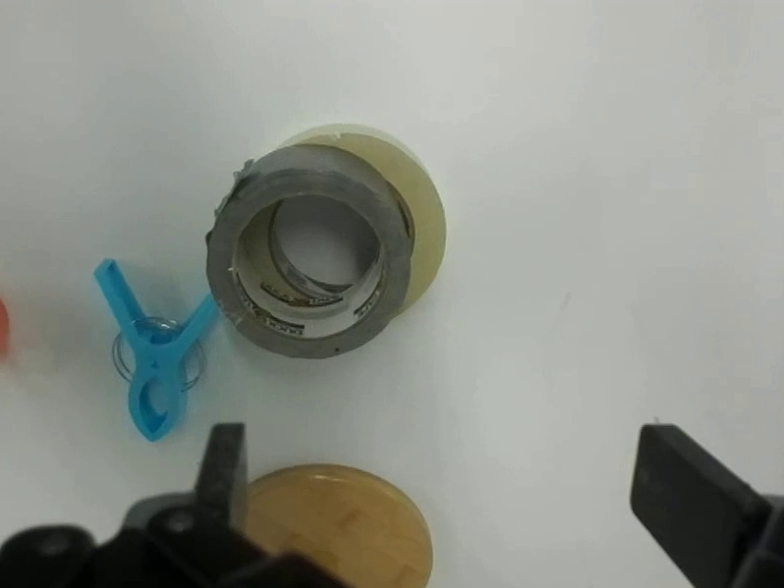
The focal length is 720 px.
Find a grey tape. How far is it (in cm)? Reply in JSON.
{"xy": [306, 320], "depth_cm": 39.0}
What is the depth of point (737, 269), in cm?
41.8
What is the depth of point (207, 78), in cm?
38.1
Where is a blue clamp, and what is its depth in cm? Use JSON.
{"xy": [161, 347], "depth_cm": 44.1}
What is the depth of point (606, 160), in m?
0.393
